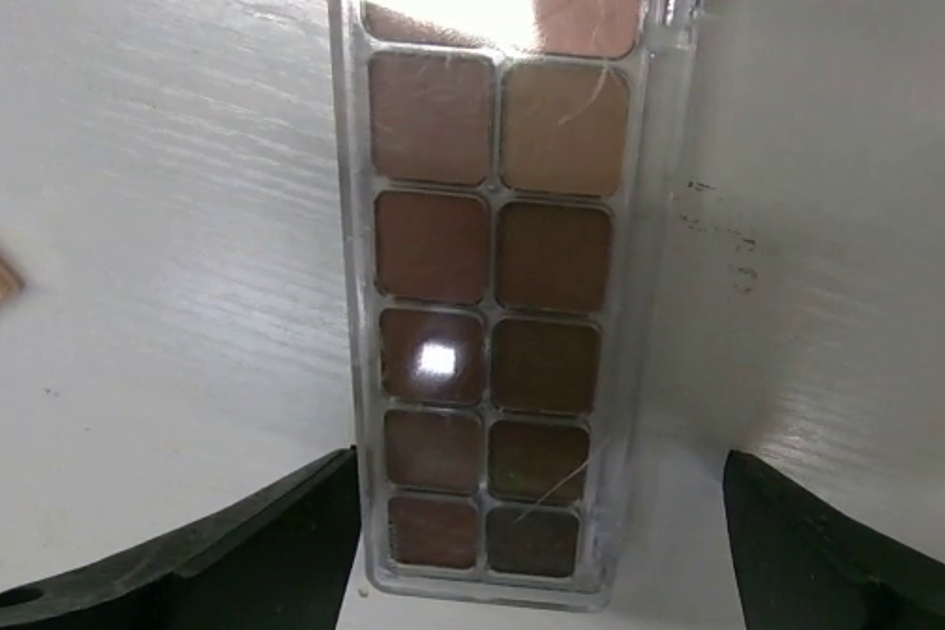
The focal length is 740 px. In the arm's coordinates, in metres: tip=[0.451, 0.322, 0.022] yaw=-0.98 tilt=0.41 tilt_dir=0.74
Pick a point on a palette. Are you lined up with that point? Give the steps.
Palette: pixel (512, 60)
Going straight down, the gripper lands at: (541, 467)
Gap right in the picture ≈ -0.003 m
Gap up in the picture ≈ 0.077 m
Picture right, in the arm's axes = (cos(yaw), sin(yaw)) = (cos(-0.98), sin(-0.98)) = (0.557, -0.830)
Picture up, in the arm's axes = (-sin(yaw), cos(yaw)) = (0.830, 0.557)
Move = gap right · picture right + gap up · picture up = -0.003 · (0.557, -0.830) + 0.077 · (0.830, 0.557) = (0.062, 0.045) m
Target = tip + move = (0.451, 0.322) + (0.062, 0.045) = (0.513, 0.367) m
Distance to move = √(0.062² + 0.045²) = 0.077 m
Lined up (within 0.02 m)? 0.077 ≥ 0.02, so no
